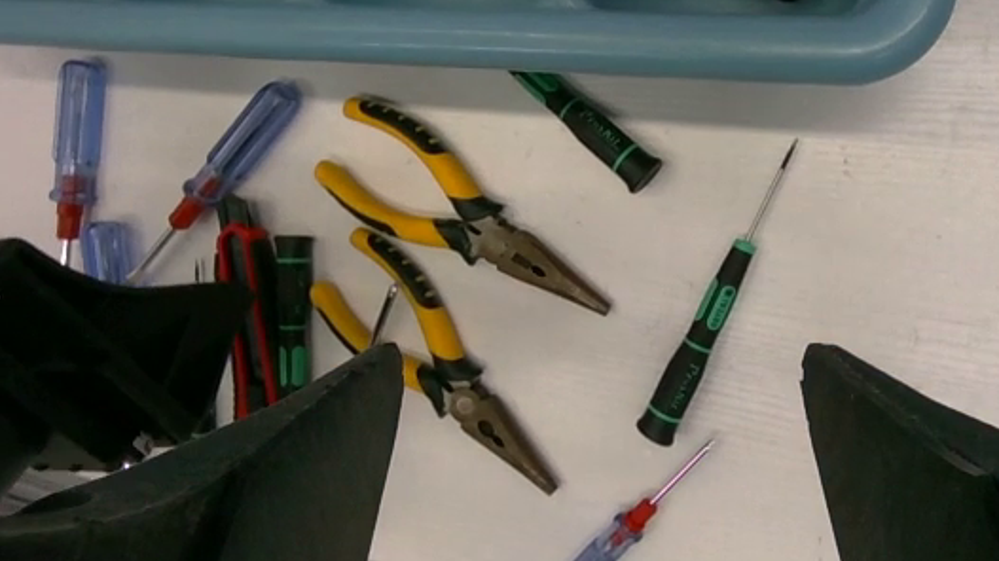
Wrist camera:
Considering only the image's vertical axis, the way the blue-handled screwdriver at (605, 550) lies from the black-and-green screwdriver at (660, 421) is down.
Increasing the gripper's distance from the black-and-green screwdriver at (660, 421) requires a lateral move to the left.
